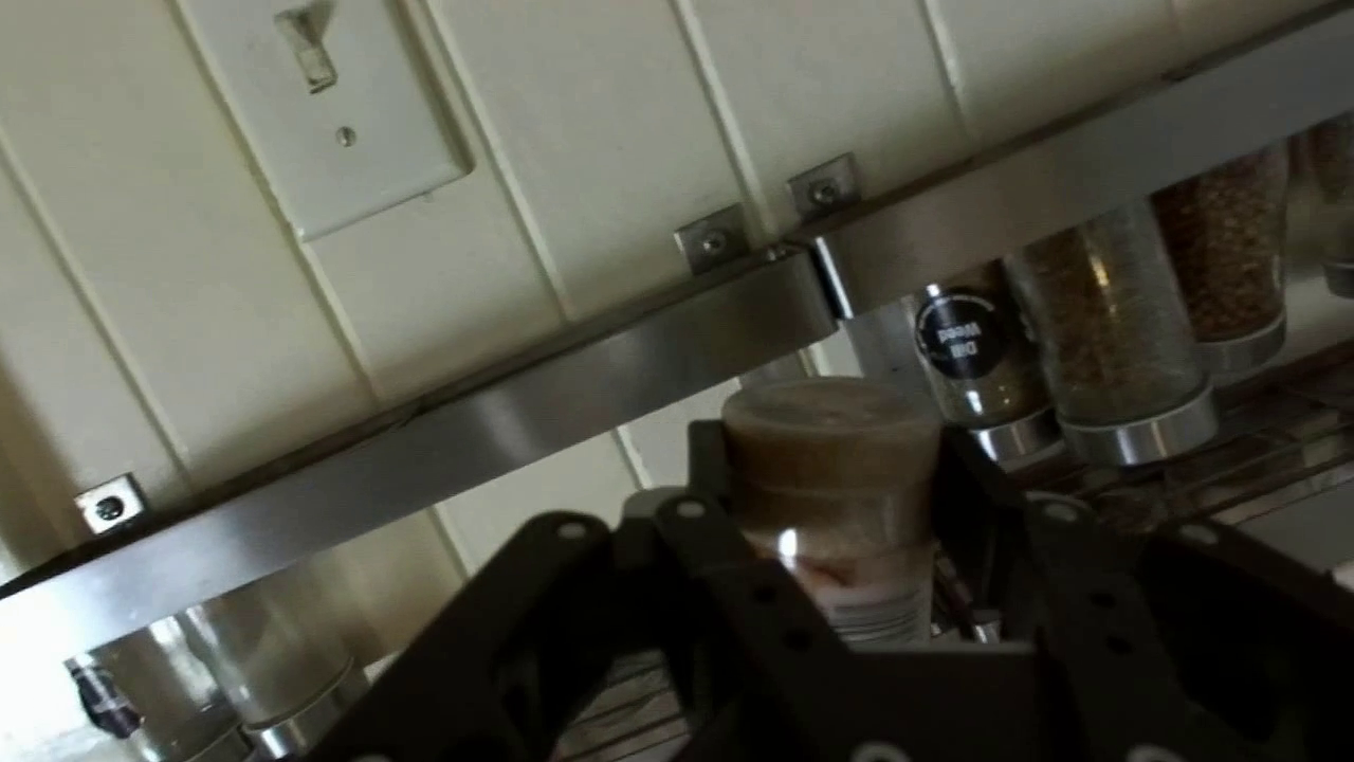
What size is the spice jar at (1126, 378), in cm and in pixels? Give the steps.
Physical size ≈ 7.4 cm
Edges: (1075, 227), (1154, 460)
Apparent size = √((1154 − 1075)² + (460 − 227)²) = 246 px
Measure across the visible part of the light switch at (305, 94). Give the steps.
Physical size ≈ 6.8 cm
Edges: (239, 126), (407, 47)
Apparent size = √((407 − 239)² + (126 − 47)²) = 186 px
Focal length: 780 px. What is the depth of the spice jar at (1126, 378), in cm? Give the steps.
Distance = focal length × physical size / apparent size = 780 × 7.4 / 246 = 23.5 cm
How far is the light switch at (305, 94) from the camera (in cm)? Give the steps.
Distance = focal length × physical size / apparent size = 780 × 6.8 / 186 = 28.5 cm
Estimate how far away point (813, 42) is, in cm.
28.5
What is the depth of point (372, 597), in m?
0.322
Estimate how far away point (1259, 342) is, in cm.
26.3
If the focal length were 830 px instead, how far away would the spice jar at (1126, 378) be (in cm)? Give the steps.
Distance = focal length × physical size / apparent size = 830 × 7.4 / 246 = 25.0 cm
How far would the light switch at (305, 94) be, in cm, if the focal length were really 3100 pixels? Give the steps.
Distance = focal length × physical size / apparent size = 3100 × 6.8 / 186 = 113.3 cm
